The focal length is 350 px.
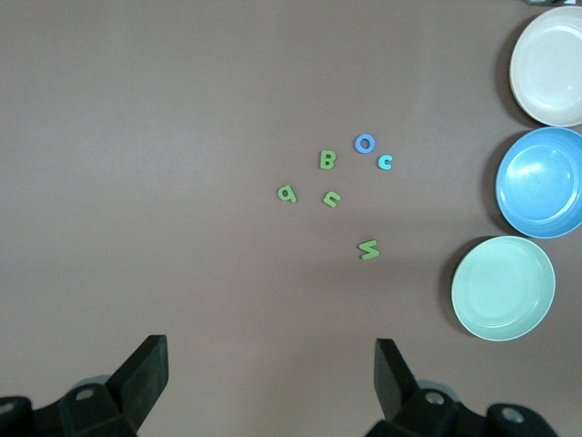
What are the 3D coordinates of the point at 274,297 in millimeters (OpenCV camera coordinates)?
(-35, 135, 638)

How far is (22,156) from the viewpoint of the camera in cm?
58.1

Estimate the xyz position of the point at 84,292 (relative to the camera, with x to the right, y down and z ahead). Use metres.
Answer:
(-0.369, 0.124, 0.615)

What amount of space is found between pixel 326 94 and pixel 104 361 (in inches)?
24.30

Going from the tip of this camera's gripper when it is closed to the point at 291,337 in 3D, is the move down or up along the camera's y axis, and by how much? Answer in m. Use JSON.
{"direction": "down", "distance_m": 0.149}

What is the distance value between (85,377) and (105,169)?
376 millimetres

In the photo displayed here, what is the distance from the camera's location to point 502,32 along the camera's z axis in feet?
2.007

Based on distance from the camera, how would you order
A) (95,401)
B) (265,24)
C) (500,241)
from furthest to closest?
1. (500,241)
2. (265,24)
3. (95,401)

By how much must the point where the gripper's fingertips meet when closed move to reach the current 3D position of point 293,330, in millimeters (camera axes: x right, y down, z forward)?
(9, 137, 483)

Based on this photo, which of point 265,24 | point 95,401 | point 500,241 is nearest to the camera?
point 95,401

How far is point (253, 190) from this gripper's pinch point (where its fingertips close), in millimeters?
468

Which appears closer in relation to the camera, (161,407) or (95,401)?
(95,401)

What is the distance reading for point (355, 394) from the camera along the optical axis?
2.199 feet

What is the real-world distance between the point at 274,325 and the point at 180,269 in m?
0.197

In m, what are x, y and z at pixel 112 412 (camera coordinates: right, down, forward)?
(-0.049, 0.052, 0.095)

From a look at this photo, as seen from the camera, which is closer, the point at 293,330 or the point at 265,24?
the point at 265,24

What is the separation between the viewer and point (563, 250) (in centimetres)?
66.5

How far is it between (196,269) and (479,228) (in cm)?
52.1

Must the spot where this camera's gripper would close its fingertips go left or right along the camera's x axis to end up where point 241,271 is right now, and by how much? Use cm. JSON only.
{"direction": "left", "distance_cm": 8.3}

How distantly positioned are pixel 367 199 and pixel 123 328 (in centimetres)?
49.3

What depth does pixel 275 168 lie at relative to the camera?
0.612m

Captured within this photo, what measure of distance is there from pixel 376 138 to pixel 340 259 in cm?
22.2

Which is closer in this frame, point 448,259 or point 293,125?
point 293,125

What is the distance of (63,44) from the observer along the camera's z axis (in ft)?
1.858

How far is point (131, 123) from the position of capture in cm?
58.7

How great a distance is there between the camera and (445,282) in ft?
2.152

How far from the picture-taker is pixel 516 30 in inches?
24.14
